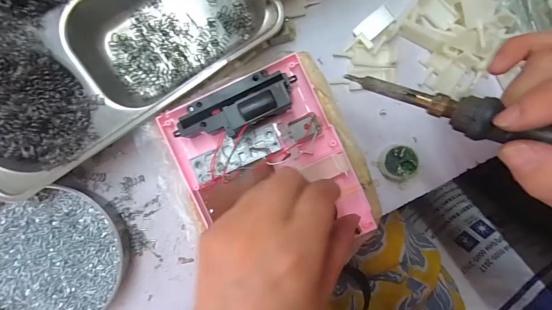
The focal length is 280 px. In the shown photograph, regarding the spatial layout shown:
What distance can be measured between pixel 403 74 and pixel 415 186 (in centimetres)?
11.1

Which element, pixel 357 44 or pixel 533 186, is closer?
pixel 533 186

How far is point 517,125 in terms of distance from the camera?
12.7cm

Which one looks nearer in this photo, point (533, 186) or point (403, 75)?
point (533, 186)

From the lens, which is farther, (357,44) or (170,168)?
(357,44)

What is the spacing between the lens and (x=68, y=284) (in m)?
0.261

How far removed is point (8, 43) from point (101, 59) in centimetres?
6.0

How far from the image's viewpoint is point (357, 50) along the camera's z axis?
27.2cm

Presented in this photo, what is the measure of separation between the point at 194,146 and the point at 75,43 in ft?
0.422

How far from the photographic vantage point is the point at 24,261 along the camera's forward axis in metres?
0.260

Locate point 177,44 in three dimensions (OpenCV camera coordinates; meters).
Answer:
(-0.093, -0.104, 0.266)

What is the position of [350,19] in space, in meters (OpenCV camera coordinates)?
(0.073, -0.133, 0.276)

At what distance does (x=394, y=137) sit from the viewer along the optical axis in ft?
0.905

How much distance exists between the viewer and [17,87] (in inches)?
8.83

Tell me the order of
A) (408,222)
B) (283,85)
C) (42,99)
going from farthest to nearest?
(408,222) > (42,99) > (283,85)

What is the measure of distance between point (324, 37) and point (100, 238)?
0.953 feet

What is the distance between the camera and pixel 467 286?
65.1cm

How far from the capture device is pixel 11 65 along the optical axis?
0.722 ft

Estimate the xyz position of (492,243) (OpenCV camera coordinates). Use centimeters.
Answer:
(51.6, 21.0, 67.0)

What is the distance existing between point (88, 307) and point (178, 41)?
0.871 feet

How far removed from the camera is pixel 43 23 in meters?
0.224

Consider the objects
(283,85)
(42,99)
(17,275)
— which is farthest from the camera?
(17,275)
